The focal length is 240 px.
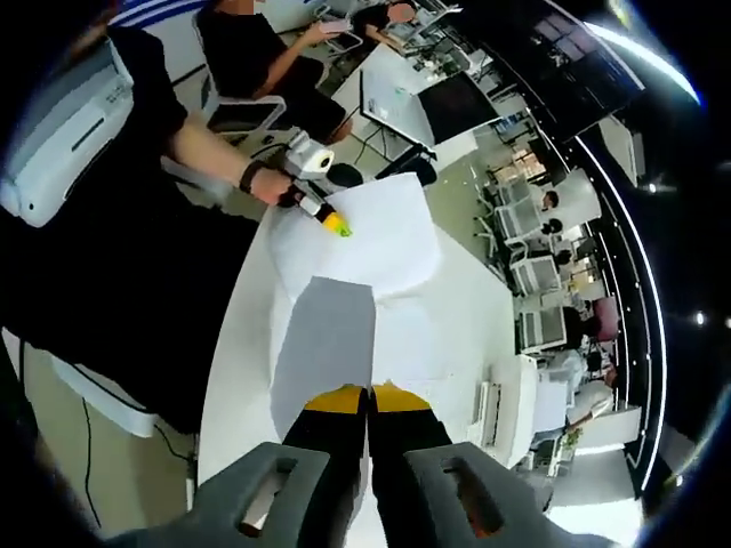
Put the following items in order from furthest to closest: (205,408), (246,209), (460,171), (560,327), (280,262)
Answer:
(460,171) > (560,327) > (246,209) > (280,262) > (205,408)

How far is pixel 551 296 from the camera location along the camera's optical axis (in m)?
2.204

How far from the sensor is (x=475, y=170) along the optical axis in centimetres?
384.9

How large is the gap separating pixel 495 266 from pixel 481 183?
194.3 cm

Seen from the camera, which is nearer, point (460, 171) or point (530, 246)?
point (530, 246)

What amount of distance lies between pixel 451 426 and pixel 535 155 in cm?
496.6

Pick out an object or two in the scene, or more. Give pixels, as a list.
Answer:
- white sheets (344, 331)

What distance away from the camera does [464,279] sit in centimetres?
80.0

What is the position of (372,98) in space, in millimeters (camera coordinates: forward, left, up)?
(539, -19, 502)

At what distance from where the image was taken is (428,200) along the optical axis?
92.65 inches

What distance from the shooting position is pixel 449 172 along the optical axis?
297.3 cm

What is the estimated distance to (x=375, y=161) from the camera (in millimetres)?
1919

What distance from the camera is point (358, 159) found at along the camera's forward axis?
1789mm

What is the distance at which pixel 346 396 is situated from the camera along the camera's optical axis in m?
0.095

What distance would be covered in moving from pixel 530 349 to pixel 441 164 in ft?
6.688

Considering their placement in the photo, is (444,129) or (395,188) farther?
(444,129)

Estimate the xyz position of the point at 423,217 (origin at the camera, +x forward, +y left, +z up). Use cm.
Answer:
(37.6, -9.3, 9.8)

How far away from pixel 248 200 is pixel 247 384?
3.623ft
